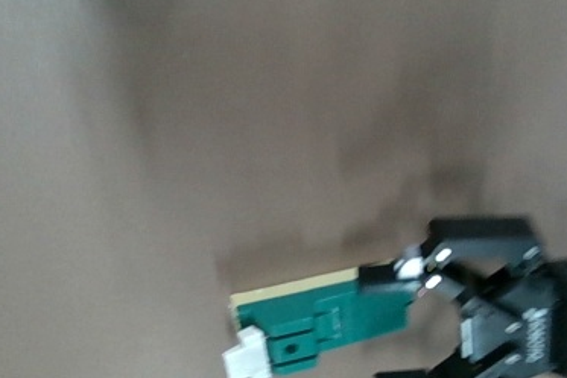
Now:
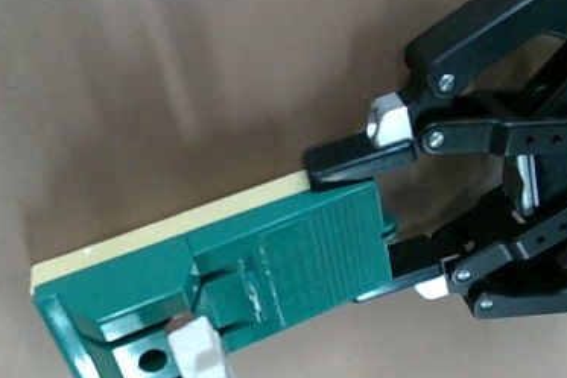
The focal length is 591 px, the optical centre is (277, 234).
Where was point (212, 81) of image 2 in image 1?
[334, 218]
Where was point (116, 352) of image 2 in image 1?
[278, 343]
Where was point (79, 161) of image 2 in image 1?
[265, 248]
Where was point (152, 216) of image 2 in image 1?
[292, 277]
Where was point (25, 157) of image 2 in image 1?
[242, 244]
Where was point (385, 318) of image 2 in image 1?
[401, 345]
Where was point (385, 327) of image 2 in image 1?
[401, 350]
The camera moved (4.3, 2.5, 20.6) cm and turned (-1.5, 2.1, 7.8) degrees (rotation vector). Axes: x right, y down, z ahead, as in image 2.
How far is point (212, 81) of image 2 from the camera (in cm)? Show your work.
In image 1: (334, 218)
Lens distortion: small
Without the rotation = (334, 218) rotated by (1.5, -2.1, -7.8) degrees = (309, 197)
Disparity in y = 197 - 81 = 116 px
Pixels from centre = 197 - 234 = -37 px
Depth = (focal length * move down - pixels from centre * move ahead) / disparity = (591 * 2.5 - (-37) * 20.6) / 116 = (1477.5 - (-762.2)) / 116 = 2239.7 / 116 = 19.3 cm
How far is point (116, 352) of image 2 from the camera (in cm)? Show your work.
In image 1: (278, 343)
Lens distortion: small
Without the rotation = (278, 343) rotated by (1.5, -2.1, -7.8) degrees = (270, 327)
Disparity in x = 270 - 116 = 154 px
Pixels from centre = 270 - 277 = -7 px
Depth = (focal length * move right - pixels from centre * move ahead) / disparity = (591 * 4.3 - (-7) * 20.6) / 154 = (2541.3 - (-144.2)) / 154 = 2685.5 / 154 = 17.4 cm
